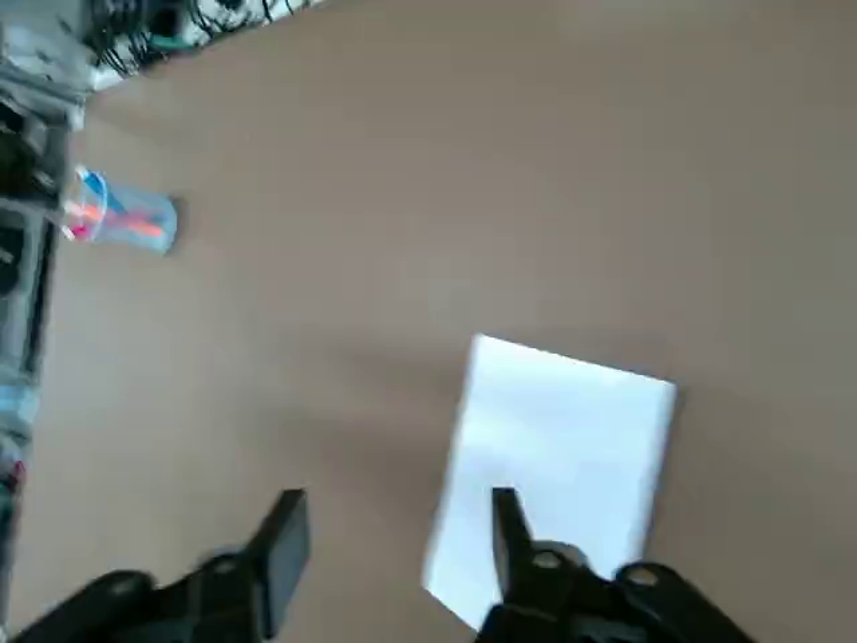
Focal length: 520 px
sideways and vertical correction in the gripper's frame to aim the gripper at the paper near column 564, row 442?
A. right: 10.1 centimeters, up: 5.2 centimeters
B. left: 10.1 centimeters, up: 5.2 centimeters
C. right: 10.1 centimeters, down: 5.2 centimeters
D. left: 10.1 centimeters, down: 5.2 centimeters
C
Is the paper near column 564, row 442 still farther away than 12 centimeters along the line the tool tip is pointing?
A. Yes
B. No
A
